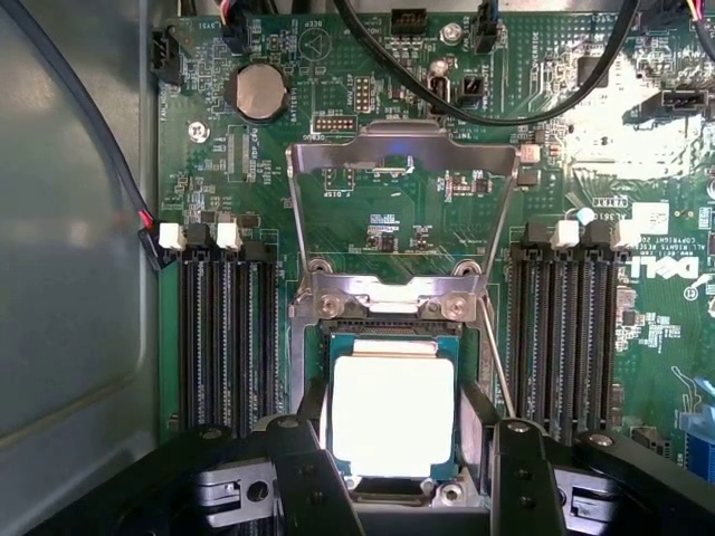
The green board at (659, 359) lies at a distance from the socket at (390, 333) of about 10.3 centimetres.
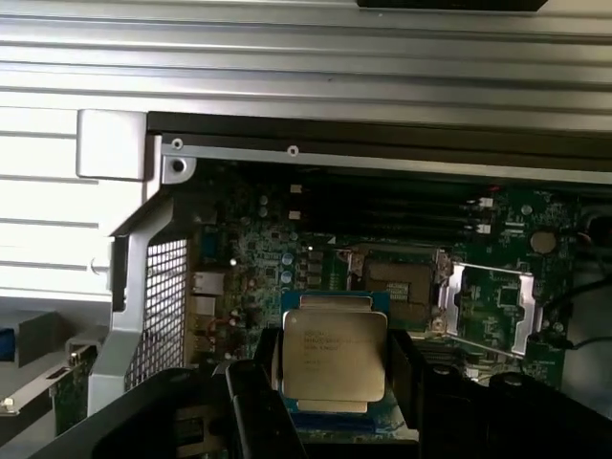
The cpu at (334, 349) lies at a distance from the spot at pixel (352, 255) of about 17.0 centimetres.
